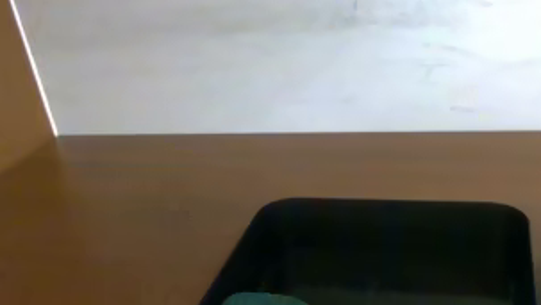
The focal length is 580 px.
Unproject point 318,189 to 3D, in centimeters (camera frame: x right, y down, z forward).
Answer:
(4.5, 3.5, 52.9)

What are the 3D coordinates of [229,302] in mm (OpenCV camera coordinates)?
(-24, 90, 344)

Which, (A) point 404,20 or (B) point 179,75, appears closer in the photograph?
(A) point 404,20

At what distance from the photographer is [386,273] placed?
0.397m

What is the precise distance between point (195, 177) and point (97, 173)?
122mm

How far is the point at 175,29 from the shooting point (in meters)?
0.653

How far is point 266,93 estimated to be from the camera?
0.649 metres

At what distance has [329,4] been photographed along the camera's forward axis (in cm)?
58.5

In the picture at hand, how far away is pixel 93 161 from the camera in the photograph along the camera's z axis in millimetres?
677

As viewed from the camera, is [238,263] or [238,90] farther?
[238,90]

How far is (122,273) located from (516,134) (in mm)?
397

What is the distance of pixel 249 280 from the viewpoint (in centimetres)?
38.3

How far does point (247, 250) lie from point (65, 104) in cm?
45.2

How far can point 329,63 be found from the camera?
2.003 feet

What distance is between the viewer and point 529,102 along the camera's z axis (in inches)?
22.04

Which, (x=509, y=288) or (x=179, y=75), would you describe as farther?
(x=179, y=75)

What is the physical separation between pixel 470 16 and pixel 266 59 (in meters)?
0.212

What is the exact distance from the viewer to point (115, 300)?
42.4 cm

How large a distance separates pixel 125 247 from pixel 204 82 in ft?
0.792

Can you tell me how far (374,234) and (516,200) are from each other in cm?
13.5

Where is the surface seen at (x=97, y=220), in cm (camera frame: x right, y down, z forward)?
(-15.9, 6.4, 54.3)

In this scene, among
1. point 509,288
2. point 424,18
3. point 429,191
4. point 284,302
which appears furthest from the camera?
point 424,18

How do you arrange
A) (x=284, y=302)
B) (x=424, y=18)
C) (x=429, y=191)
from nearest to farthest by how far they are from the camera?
(x=284, y=302) → (x=429, y=191) → (x=424, y=18)
